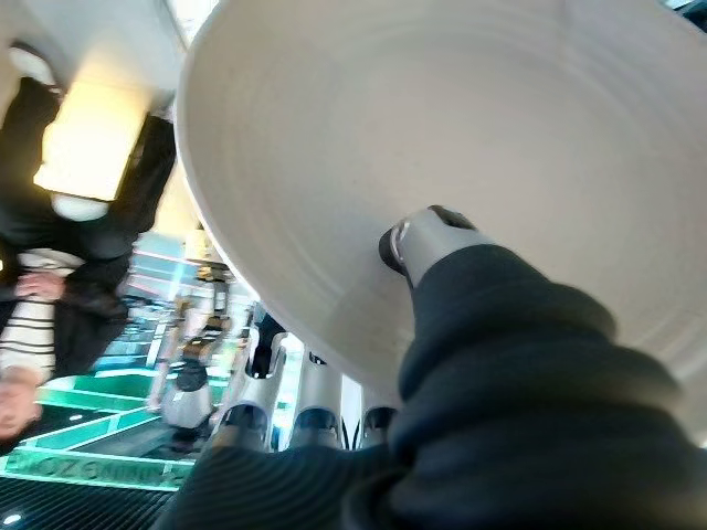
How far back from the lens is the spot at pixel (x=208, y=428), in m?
1.770 m
